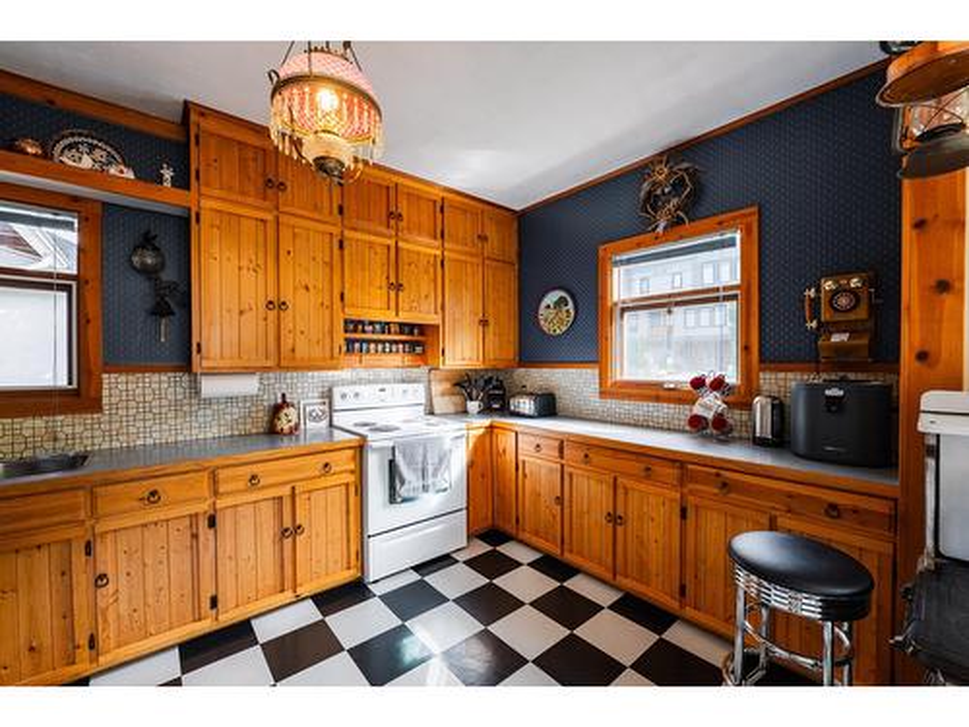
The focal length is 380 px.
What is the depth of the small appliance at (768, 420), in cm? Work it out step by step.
Edge pixels: (768, 394), (768, 446)
Actual size ~ 27.1 cm
Size in pixels = 446 - 394 = 52 px
Distance = focal length * actual size / size in pixels = 380 * 27.1 / 52 = 198.0 cm
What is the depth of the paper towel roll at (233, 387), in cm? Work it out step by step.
Edge pixels: (198, 387), (260, 385)
Actual size ~ 36.9 cm
Size in pixels = sqrt((260 - 198)**2 + (387 - 385)**2) = 62 px
Distance = focal length * actual size / size in pixels = 380 * 36.9 / 62 = 226.2 cm
